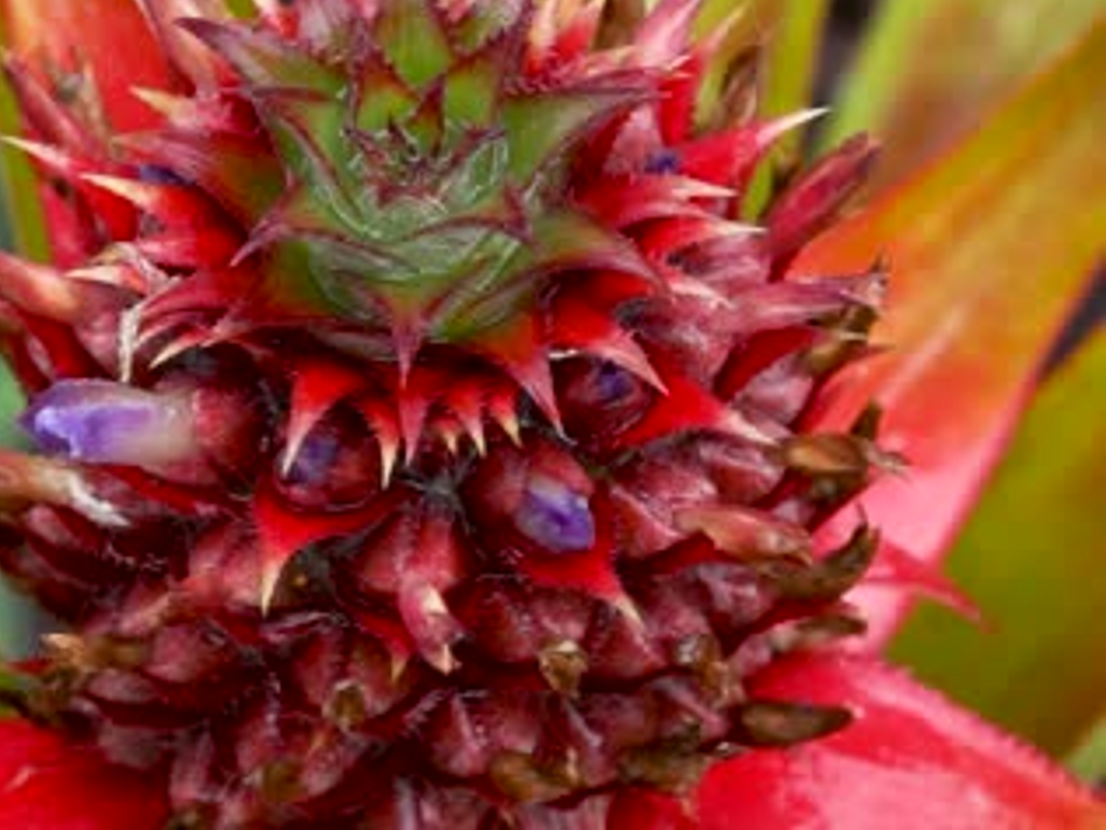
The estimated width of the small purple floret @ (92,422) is 0.6 centimetres.
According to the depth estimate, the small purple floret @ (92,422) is 30.7 centimetres from the camera.
